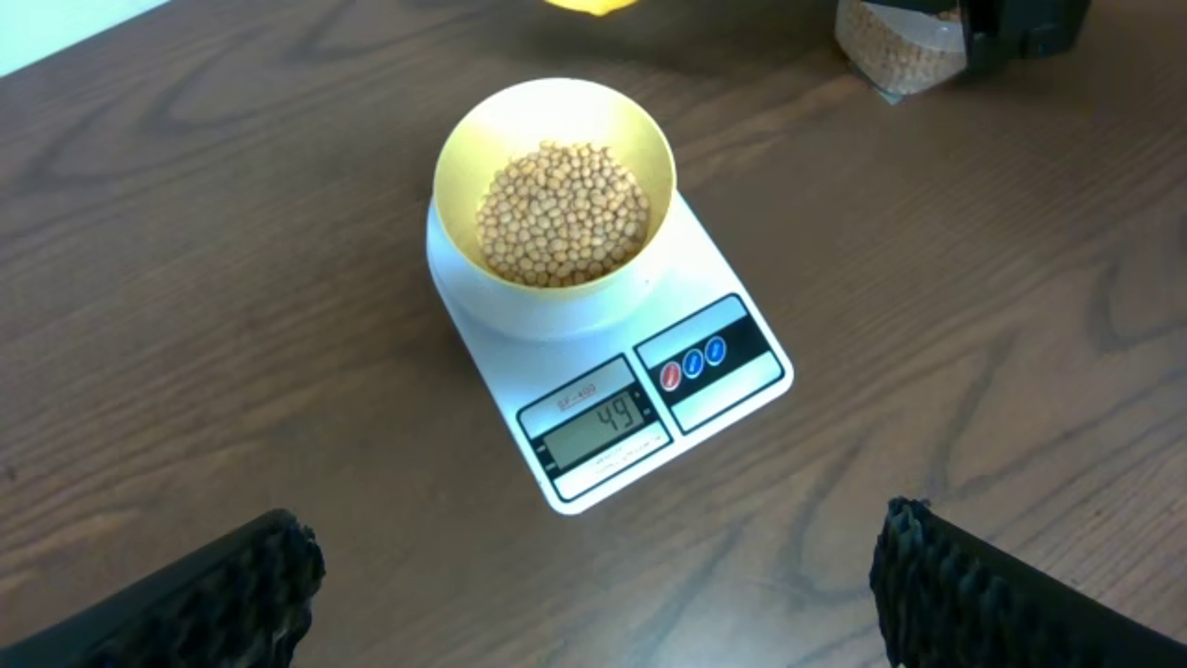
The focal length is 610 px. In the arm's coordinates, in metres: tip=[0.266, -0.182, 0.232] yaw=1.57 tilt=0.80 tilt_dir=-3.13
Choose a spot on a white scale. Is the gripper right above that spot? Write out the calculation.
White scale: pixel (616, 396)
Spot straight below the gripper: (604, 552)
Offset right in the image ~ 0.007 m
Offset up in the image ~ 0.080 m
Image right, in the arm's axes = (cos(yaw), sin(yaw)) = (cos(1.57), sin(1.57)) = (0.001, 1.000)
Image up, in the arm's axes = (-sin(yaw), cos(yaw)) = (-1.000, 0.001)
Move = offset right * image right + offset up * image up = 0.007 * (0.001, 1.000) + 0.080 * (-1.000, 0.001) = (-0.080, 0.007) m
Goal = tip + move = (0.266, -0.182) + (-0.080, 0.007) = (0.186, -0.175) m
Length of the move = sqrt((-0.080)**2 + 0.007**2) = 0.080 m
Lined up (within 0.02 m)? 0.080 >= 0.02, so no
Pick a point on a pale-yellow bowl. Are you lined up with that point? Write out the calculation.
Pale-yellow bowl: pixel (566, 110)
Spot straight below the gripper: (604, 552)
Offset right in the image ~ -0.020 m
Offset up in the image ~ 0.226 m
Image right, in the arm's axes = (cos(yaw), sin(yaw)) = (cos(1.57), sin(1.57)) = (0.001, 1.000)
Image up, in the arm's axes = (-sin(yaw), cos(yaw)) = (-1.000, 0.001)
Move = offset right * image right + offset up * image up = -0.020 * (0.001, 1.000) + 0.226 * (-1.000, 0.001) = (-0.226, -0.020) m
Goal = tip + move = (0.266, -0.182) + (-0.226, -0.020) = (0.040, -0.202) m
Length of the move = sqrt((-0.226)**2 + (-0.020)**2) = 0.227 m
Lined up (within 0.02 m)? 0.227 >= 0.02, so no
